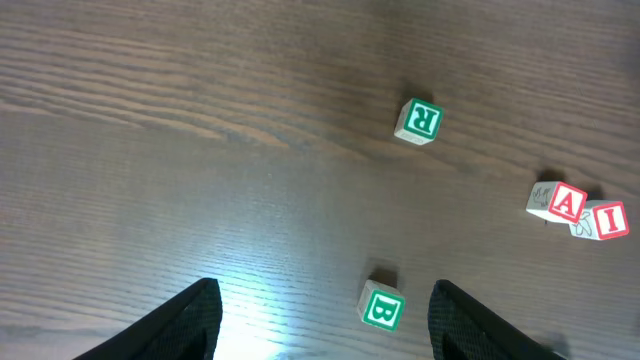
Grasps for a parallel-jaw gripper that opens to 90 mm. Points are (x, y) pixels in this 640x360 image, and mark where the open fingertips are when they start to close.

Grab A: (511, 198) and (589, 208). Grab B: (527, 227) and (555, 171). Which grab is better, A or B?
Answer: B

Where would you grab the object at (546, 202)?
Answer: [[541, 174], [552, 228]]

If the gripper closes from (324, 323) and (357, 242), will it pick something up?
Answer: No

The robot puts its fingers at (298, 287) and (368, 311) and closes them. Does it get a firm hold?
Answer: No

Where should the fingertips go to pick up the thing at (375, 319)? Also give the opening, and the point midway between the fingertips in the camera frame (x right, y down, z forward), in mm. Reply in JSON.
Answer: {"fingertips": [[350, 291], [405, 309]], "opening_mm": 53, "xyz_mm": [50, 109, 294]}

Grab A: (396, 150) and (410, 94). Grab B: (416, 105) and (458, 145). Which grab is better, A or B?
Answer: A

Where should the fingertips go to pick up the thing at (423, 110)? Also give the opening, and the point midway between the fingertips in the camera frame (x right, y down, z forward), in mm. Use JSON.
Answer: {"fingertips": [[387, 115], [439, 134]], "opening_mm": 53, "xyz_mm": [85, -51, 302]}

